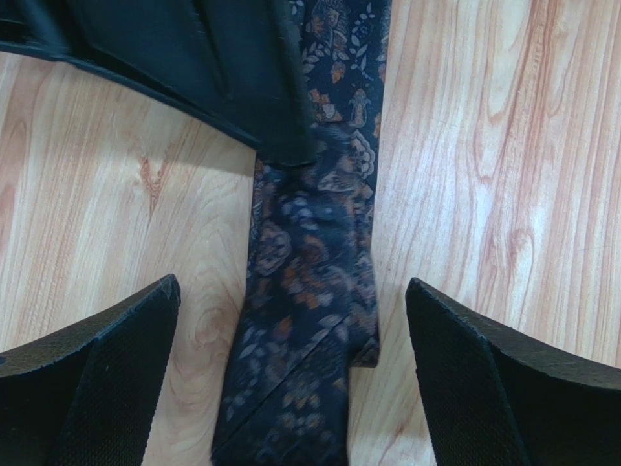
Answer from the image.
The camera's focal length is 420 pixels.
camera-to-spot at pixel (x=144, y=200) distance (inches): 6.6
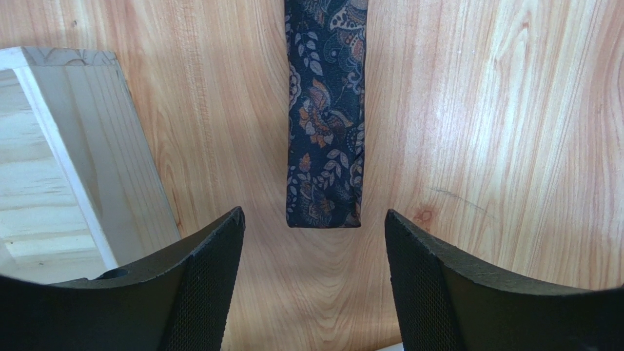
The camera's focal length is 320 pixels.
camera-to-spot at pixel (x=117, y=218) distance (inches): 5.5
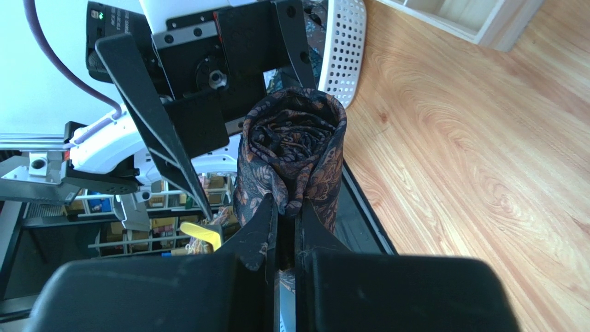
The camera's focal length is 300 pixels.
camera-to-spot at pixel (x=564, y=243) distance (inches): 10.0
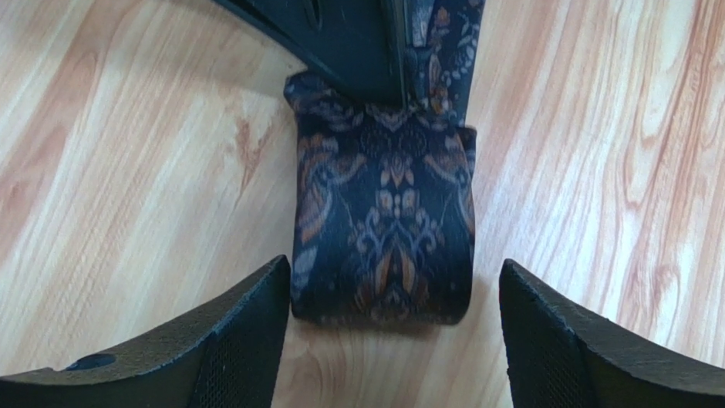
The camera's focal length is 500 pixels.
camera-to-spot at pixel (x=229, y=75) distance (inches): 6.8
